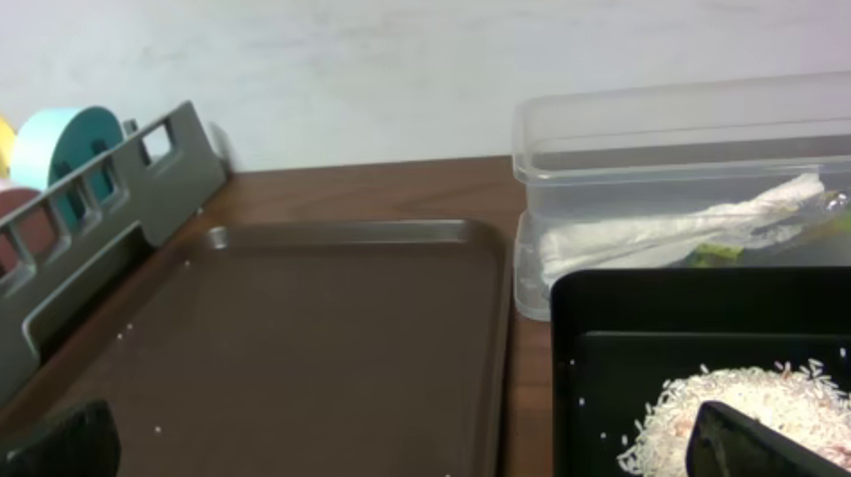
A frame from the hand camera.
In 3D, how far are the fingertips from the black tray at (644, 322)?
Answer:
293 millimetres
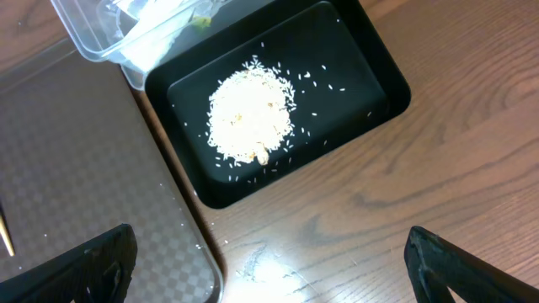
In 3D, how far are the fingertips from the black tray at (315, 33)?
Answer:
323 millimetres
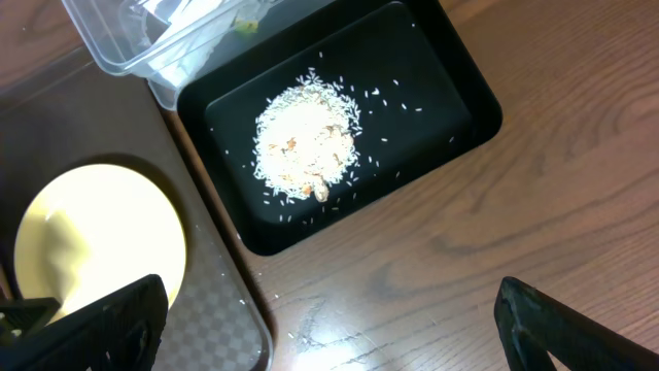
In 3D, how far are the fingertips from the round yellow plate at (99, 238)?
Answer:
365 millimetres
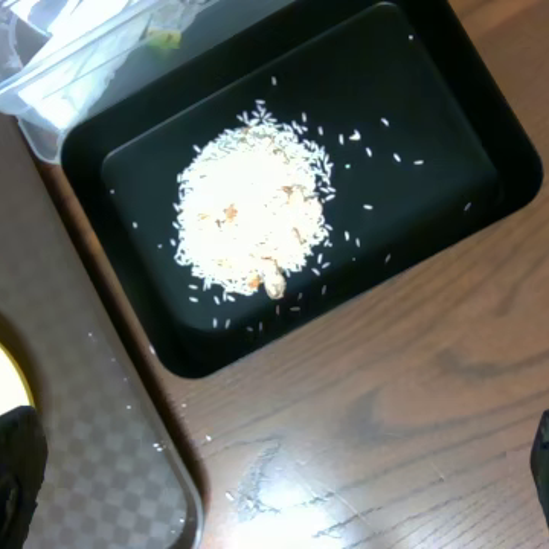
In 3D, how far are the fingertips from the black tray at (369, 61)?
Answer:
322 millimetres
